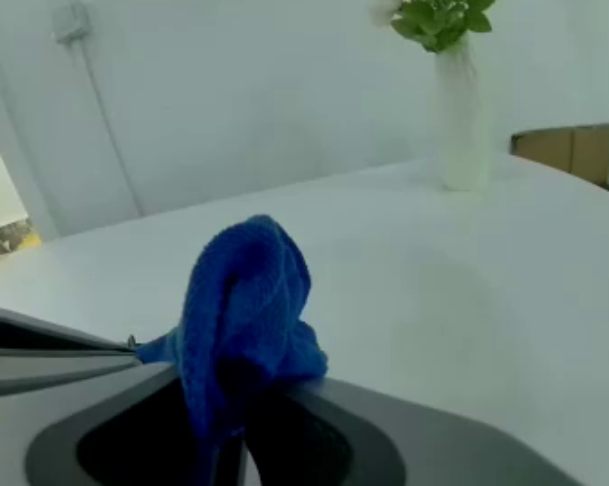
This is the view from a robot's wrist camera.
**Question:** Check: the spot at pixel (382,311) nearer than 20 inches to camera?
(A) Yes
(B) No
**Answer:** A

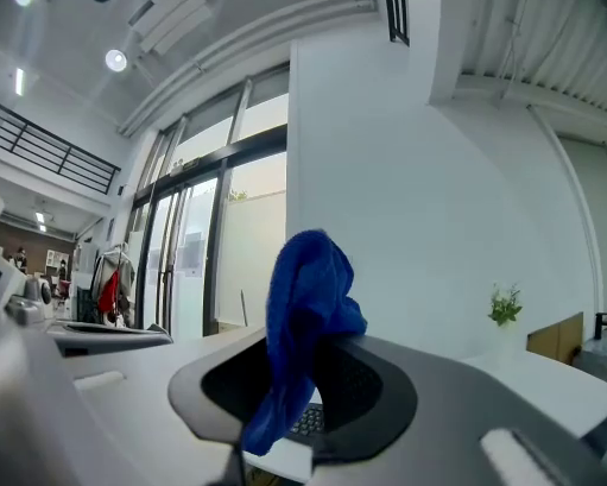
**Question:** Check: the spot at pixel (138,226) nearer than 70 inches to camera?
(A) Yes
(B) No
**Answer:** B

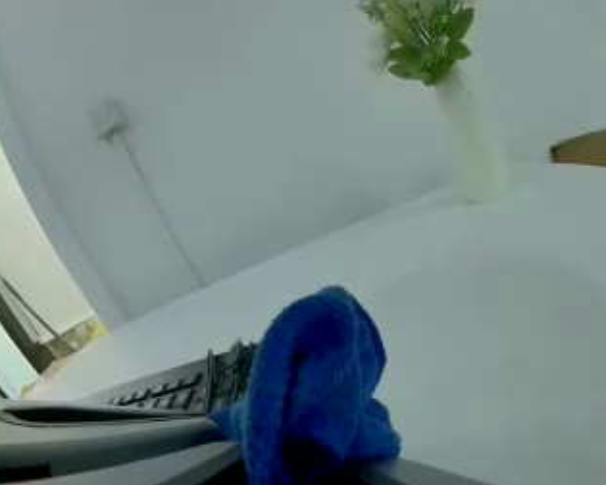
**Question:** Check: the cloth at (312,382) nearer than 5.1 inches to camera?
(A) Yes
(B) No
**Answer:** A

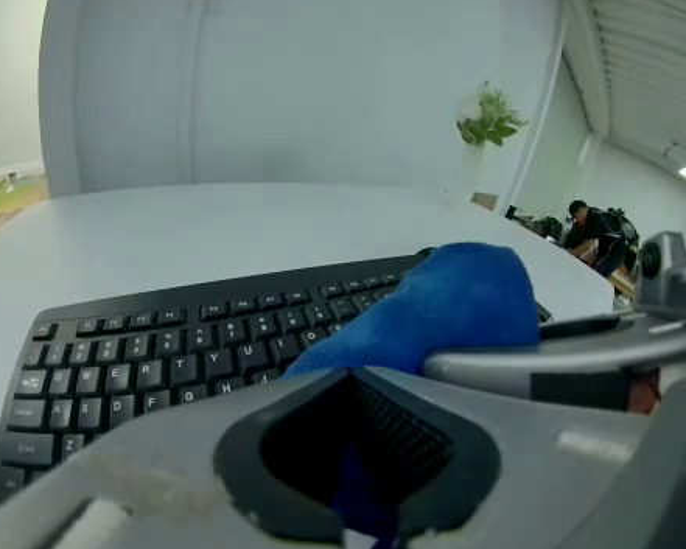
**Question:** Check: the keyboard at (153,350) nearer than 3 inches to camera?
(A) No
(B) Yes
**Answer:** A

